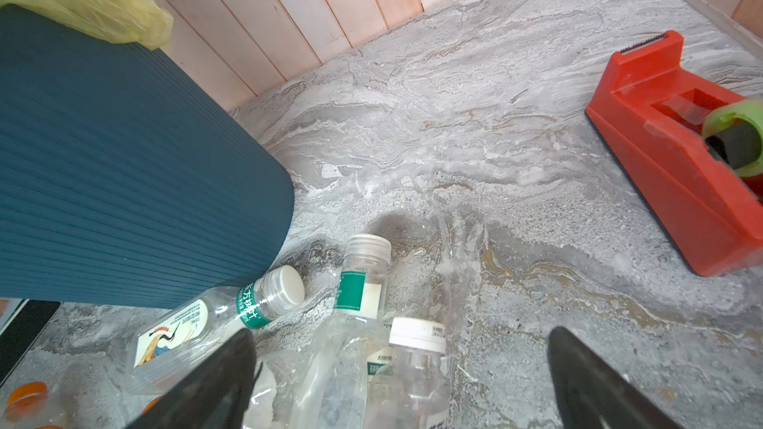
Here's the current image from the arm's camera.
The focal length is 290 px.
Operator: Is the red tape dispenser right of the gripper or left of it?
Robot: right
Operator: Up or down, going by the wrist camera, to point the end effector at the red tape dispenser?
Robot: up
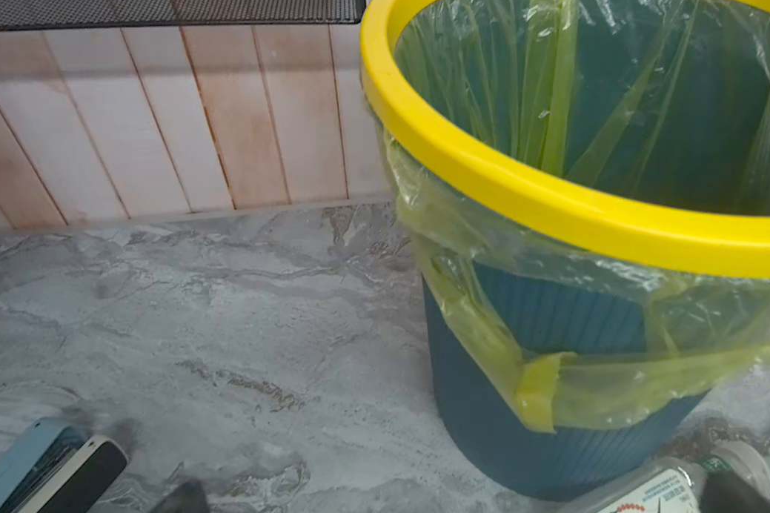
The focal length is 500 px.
Operator: Is the bin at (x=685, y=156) right of the gripper or left of it?
Robot: right
